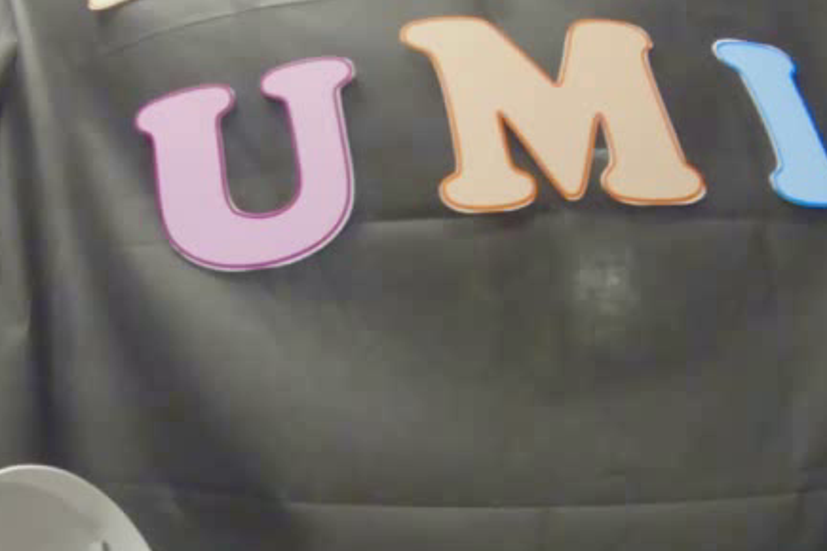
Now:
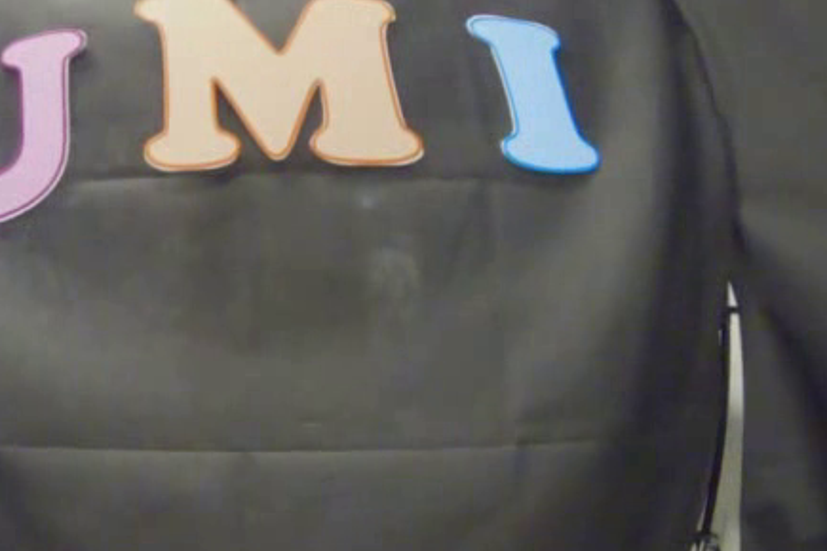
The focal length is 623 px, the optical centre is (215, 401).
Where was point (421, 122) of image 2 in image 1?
[697, 157]
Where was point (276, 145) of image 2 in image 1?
[570, 184]
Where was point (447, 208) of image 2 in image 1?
[730, 248]
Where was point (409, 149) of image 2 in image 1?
[693, 186]
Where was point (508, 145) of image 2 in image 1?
[776, 179]
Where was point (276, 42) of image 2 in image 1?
[549, 72]
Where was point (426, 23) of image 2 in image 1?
[678, 49]
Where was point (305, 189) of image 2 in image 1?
[598, 230]
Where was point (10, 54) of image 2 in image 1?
[271, 83]
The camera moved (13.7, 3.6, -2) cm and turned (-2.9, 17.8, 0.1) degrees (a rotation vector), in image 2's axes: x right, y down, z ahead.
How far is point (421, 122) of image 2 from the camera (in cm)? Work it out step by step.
In image 1: (697, 157)
Lens distortion: too large to triangulate
Depth ≈ 70.9 cm
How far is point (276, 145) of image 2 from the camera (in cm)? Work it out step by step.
In image 1: (570, 184)
Lens distortion: too large to triangulate
Depth ≈ 71.4 cm
